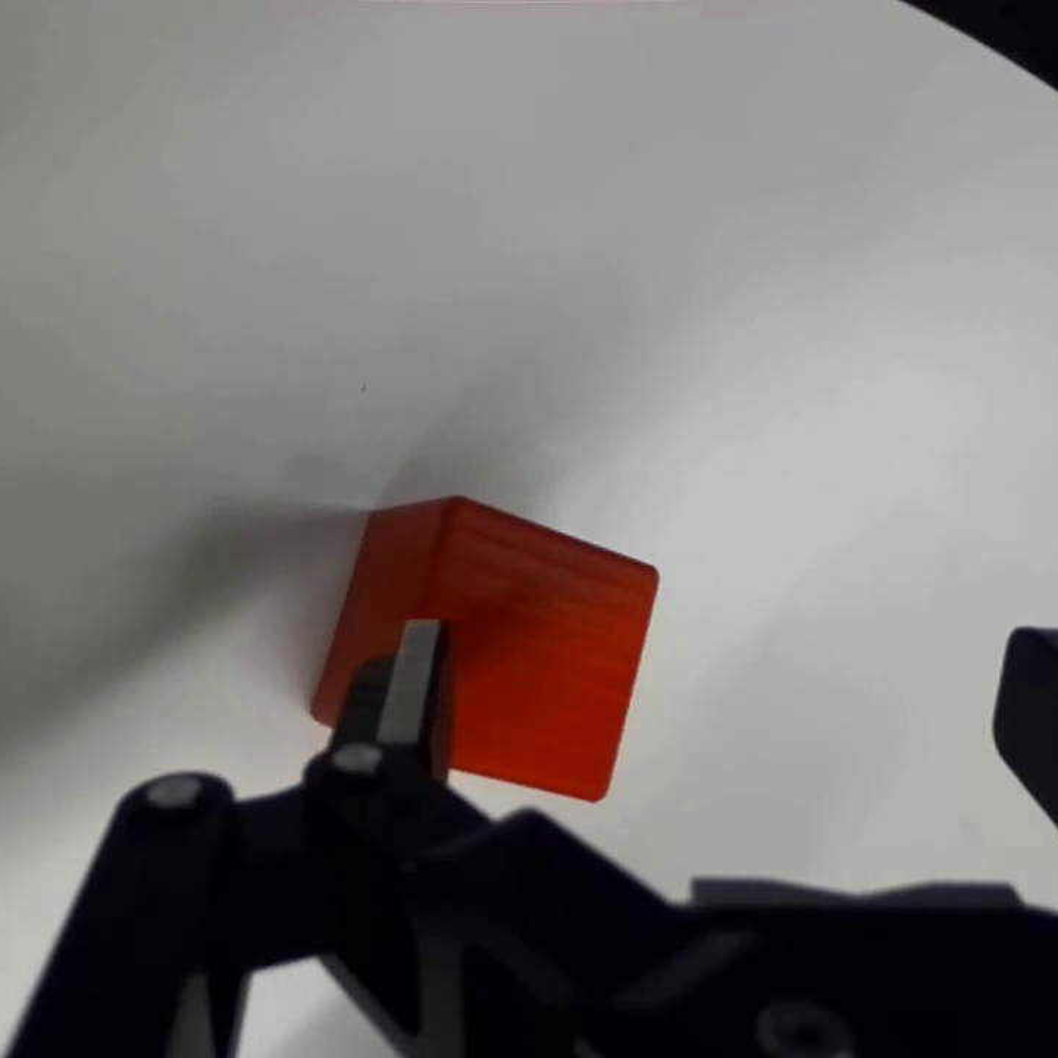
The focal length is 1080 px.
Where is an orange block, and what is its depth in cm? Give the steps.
Location: (542, 669)
Edge pixels: (344, 598), (633, 688)
Span in the image = √((633 − 344)² + (688 − 598)²) = 303 px
Real span ≈ 6.5 cm
Distance from the camera = focal length × real span ÷ span in the image = 1080 × 6.5 ÷ 303 = 23.2 cm
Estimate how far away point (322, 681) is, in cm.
23.4
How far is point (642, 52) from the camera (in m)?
0.279
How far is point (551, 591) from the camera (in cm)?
21.4
